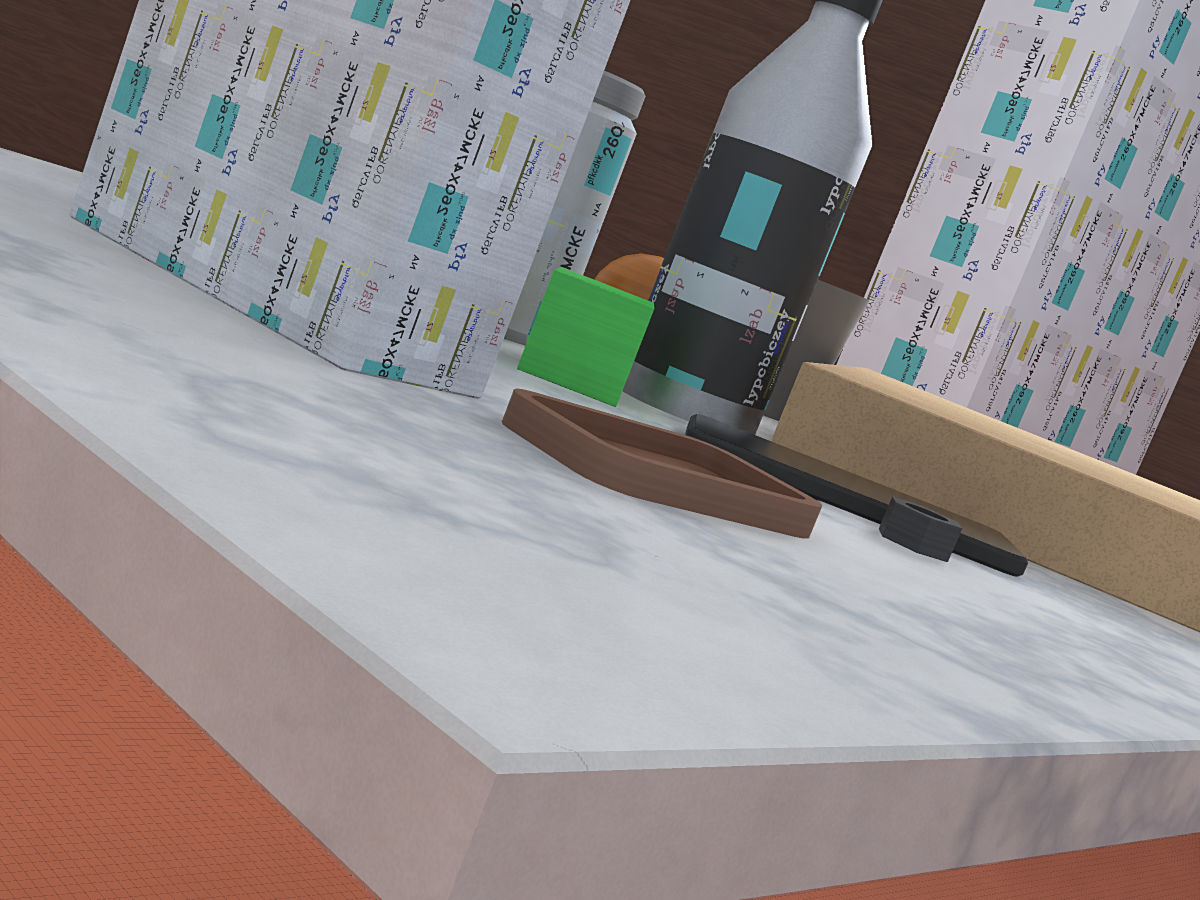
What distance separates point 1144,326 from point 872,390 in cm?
173.9

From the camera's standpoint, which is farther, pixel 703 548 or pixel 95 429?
pixel 703 548

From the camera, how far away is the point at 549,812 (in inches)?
8.41

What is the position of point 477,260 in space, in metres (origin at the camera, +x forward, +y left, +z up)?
(0.483, 0.039, 0.060)

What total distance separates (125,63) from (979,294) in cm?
159.5

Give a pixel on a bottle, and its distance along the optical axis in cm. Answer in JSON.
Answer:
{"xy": [759, 224], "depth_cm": 66.8}

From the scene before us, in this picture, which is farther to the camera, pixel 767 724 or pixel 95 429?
pixel 95 429

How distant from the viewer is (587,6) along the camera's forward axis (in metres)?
0.476

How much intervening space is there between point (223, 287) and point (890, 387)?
0.375m

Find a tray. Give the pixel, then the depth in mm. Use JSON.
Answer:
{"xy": [657, 475], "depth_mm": 439}

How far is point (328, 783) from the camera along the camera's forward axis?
0.735 feet

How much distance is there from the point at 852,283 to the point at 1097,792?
10.526 feet

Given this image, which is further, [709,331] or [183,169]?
[709,331]

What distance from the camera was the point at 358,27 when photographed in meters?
0.474

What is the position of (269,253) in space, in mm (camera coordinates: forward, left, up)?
(488, 106, 63)

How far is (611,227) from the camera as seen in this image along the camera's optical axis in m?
3.643

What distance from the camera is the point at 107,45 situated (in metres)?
3.975

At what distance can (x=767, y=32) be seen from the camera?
3.524 m

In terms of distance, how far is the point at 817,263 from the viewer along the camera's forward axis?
2.253 feet
